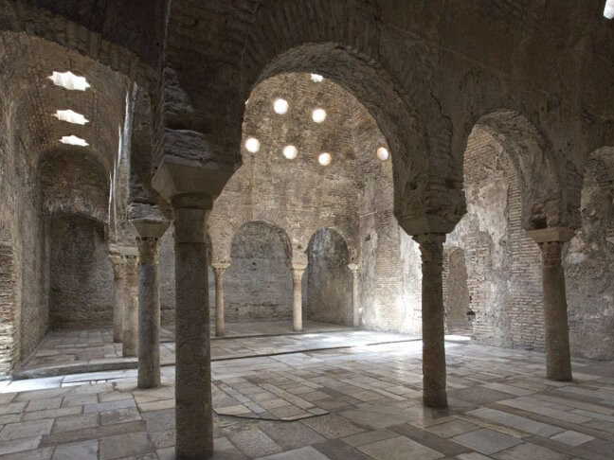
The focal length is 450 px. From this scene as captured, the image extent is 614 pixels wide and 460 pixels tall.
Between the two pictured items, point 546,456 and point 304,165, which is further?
point 304,165

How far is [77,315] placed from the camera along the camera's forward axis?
56.3 ft

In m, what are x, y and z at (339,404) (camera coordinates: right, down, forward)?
(0.43, 2.31, 5.95)

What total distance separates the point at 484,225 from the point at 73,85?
9.87 m

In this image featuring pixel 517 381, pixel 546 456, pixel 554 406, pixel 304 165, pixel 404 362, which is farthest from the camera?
pixel 304 165

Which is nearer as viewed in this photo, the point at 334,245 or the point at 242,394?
the point at 242,394

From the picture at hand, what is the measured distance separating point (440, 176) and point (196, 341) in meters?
3.73

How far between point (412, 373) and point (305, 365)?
217 cm

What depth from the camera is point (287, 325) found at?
17.5m

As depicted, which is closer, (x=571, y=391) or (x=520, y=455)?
(x=520, y=455)

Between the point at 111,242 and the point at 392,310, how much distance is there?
28.5 feet

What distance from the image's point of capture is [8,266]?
8.64 metres

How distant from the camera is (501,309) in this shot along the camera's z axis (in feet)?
35.6

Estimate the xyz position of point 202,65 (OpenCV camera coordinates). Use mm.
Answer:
(-956, -1503, 4140)

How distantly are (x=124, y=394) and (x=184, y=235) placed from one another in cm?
375

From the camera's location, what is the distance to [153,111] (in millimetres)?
4515

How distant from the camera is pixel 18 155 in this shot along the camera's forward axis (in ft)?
32.6

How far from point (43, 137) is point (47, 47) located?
5751mm

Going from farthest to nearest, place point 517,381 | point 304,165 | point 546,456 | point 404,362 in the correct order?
point 304,165, point 404,362, point 517,381, point 546,456

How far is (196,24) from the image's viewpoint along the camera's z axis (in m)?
4.04

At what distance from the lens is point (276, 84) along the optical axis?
1420 cm

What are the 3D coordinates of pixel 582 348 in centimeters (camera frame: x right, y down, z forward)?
(588, 254, 950)

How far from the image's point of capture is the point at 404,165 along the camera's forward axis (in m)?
6.27
